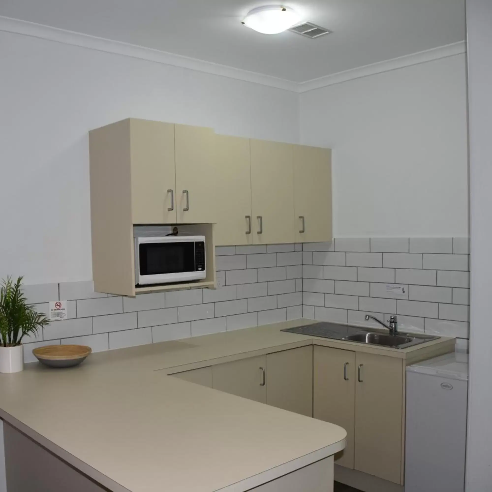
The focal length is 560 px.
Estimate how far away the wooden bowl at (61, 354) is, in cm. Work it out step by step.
Edges: (32, 352), (91, 352)
Physical size ≈ 30.5 cm
Apparent size = 91 - 32 = 59 px
Depth = focal length * physical size / apparent size = 560 * 30.5 / 59 = 289.5 cm
